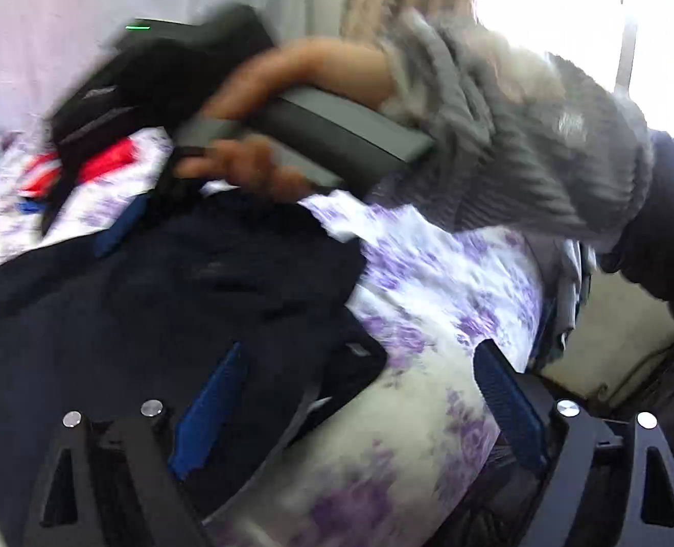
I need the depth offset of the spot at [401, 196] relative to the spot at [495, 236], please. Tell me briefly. My estimate is -18.8 cm.
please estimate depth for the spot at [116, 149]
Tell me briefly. 39.6 cm.
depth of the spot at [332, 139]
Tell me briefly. That's 11.8 cm.
